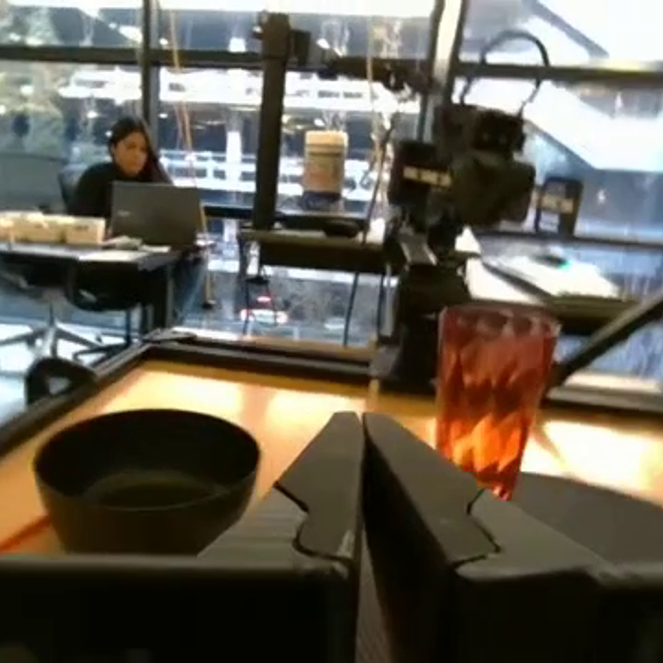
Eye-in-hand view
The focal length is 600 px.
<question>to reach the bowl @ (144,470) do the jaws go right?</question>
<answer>No.</answer>
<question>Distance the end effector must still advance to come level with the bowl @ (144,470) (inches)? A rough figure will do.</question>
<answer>About 13 inches, forward only.</answer>
